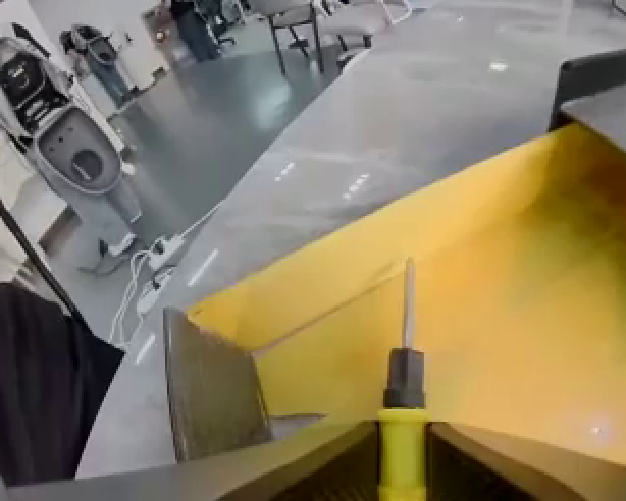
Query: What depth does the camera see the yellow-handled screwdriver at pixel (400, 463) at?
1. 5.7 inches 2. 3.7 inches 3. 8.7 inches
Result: 2
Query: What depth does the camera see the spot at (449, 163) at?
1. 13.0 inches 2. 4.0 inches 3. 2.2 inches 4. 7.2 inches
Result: 4
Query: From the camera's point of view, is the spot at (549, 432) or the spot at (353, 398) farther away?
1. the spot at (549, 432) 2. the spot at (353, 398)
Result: 2
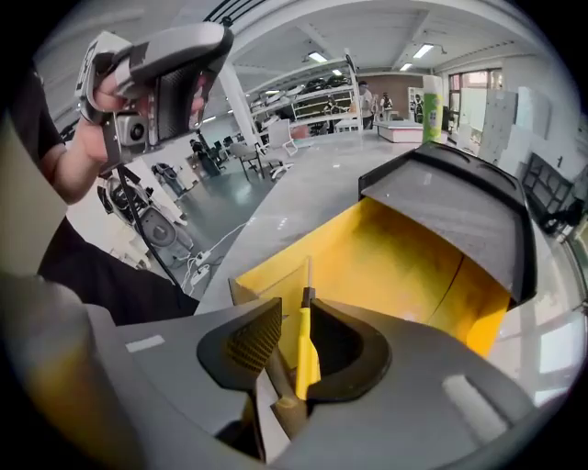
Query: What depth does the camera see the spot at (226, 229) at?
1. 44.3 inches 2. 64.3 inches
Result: 2
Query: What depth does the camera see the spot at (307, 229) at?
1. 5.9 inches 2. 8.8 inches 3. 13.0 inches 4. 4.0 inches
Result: 2
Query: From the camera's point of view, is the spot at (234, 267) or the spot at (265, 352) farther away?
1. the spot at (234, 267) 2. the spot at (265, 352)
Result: 1
